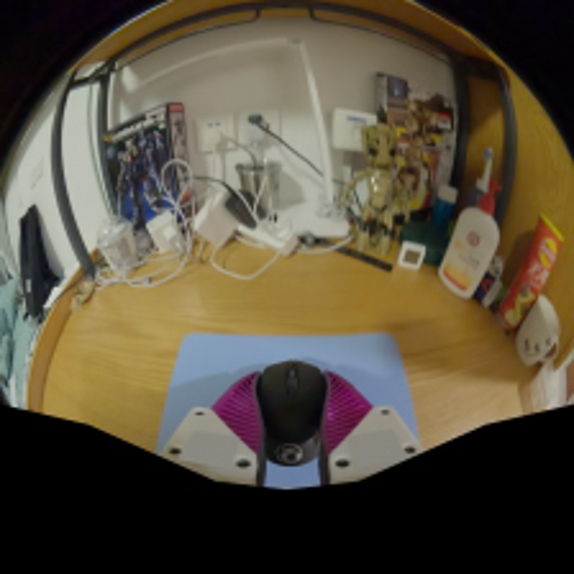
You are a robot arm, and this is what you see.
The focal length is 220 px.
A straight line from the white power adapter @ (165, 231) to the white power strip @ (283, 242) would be 233mm long.
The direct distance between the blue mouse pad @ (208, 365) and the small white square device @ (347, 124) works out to 461mm.
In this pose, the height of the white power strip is 42mm.
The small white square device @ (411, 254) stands 40mm high.
